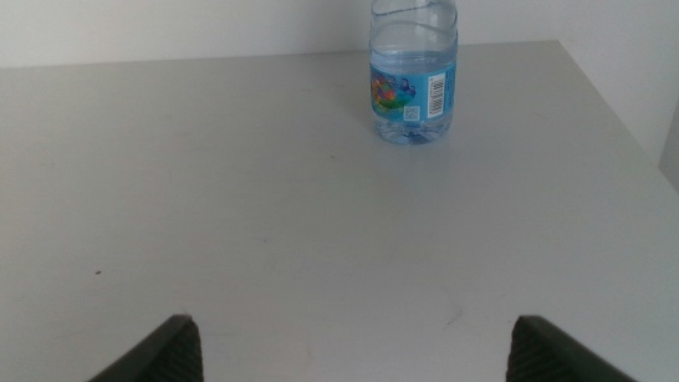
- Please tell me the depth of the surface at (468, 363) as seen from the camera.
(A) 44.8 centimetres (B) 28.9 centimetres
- B
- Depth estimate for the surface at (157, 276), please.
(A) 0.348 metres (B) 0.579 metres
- A
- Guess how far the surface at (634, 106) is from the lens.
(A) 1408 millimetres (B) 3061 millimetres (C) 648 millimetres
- C
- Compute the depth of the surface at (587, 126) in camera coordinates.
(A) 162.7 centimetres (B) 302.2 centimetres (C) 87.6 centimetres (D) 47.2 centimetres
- D
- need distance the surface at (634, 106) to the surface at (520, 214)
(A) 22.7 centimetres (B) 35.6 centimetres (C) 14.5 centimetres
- B
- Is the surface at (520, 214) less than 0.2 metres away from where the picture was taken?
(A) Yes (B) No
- B
